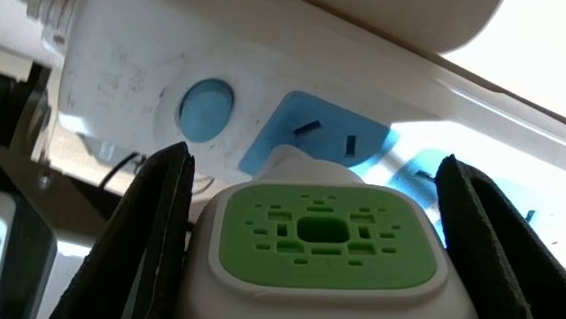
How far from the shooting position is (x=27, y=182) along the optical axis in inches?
14.05

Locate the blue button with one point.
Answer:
(205,109)

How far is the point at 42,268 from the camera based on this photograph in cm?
37.3

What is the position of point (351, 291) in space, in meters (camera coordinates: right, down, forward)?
(0.009, 0.018, 0.078)

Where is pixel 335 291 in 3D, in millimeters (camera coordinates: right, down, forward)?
(7, 18, 77)

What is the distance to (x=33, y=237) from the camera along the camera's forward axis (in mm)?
359

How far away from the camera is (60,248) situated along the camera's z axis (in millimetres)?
355

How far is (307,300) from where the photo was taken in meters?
0.077

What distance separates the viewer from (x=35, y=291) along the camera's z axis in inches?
15.46

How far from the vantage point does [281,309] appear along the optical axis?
0.251 ft

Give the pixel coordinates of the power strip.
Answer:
[141,58]

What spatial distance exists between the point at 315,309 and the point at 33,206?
31.5 cm

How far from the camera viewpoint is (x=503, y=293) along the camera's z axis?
0.267ft
